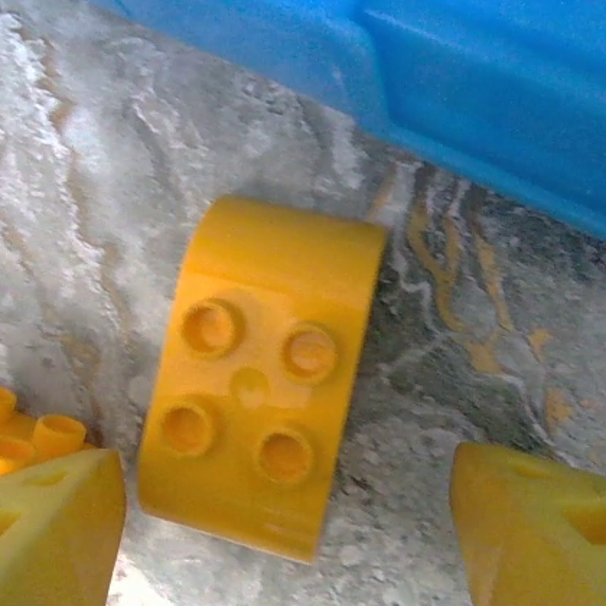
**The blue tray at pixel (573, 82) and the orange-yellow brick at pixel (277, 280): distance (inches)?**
2.0 inches

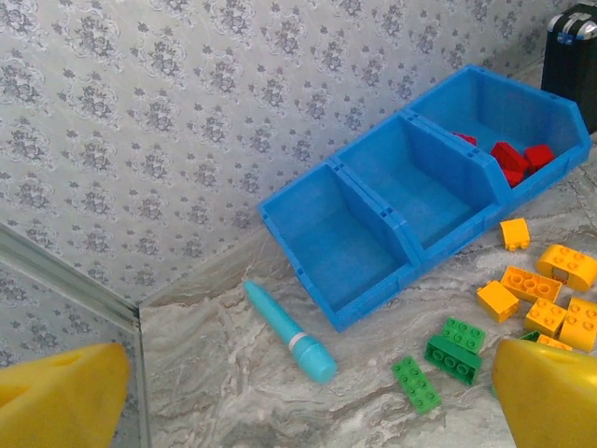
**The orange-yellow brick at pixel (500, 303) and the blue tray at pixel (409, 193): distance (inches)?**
10.3 inches

